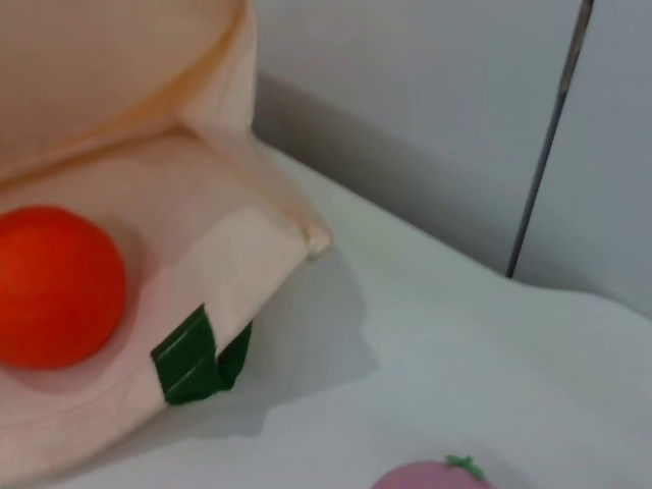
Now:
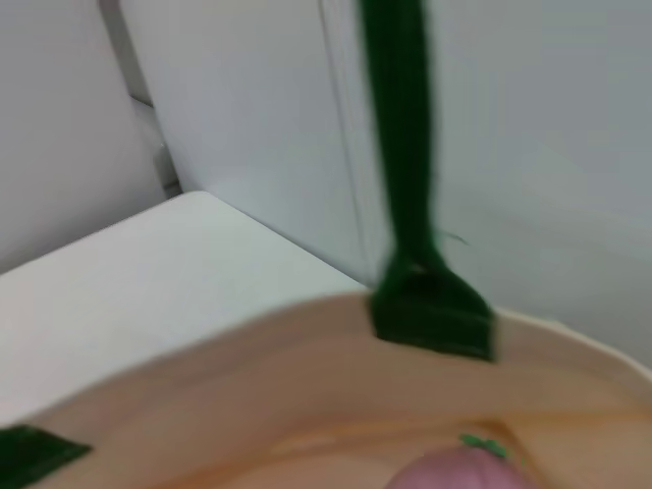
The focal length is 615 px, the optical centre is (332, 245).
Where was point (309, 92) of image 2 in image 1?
out of view
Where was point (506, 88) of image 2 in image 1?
out of view
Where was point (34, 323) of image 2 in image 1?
out of view
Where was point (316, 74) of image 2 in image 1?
out of view
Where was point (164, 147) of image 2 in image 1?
out of view
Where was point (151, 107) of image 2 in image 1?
out of view
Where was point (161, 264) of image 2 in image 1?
out of view
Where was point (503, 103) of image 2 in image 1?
out of view
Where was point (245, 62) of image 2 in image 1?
out of view
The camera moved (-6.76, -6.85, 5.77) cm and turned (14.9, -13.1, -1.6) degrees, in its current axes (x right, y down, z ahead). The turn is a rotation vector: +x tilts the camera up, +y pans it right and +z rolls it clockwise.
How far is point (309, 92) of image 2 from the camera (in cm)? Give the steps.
Match in image 1: out of view, so can't triangulate
Depth by eye ~ 47.8 cm
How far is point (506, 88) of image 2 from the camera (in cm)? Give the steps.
Match in image 1: out of view, so can't triangulate
Depth by eye ~ 32.4 cm
